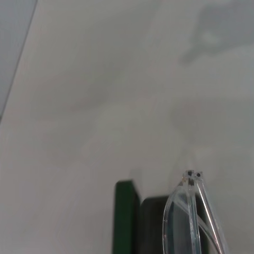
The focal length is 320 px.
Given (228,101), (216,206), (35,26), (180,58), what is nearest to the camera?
(216,206)

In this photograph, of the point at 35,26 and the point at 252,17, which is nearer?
the point at 252,17

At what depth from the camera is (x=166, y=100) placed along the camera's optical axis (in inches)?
16.20

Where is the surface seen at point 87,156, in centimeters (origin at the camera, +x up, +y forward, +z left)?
(-3.9, 42.9, 5.4)

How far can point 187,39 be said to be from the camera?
1.447 ft

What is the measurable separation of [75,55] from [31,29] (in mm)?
154

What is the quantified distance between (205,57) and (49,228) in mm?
293

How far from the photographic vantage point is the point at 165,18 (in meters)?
0.48

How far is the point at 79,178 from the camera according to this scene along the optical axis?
0.42 meters

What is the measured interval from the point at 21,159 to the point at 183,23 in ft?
1.01

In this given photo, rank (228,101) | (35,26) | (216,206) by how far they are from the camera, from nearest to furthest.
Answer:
1. (216,206)
2. (228,101)
3. (35,26)

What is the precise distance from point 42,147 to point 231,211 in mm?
278

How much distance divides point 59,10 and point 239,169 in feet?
1.50

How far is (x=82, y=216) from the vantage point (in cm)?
39.1

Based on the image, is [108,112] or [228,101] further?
[108,112]

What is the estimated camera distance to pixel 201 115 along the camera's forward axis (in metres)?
0.38

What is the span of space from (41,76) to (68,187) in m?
0.22

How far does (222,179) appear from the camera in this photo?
336mm

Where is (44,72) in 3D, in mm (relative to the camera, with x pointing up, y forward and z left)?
(94, 551, 142)

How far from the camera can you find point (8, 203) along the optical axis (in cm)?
45.5

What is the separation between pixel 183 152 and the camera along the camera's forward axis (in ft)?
1.21

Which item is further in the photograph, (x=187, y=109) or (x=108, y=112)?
(x=108, y=112)

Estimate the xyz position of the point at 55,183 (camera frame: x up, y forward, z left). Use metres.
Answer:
(-0.077, 0.432, 0.096)
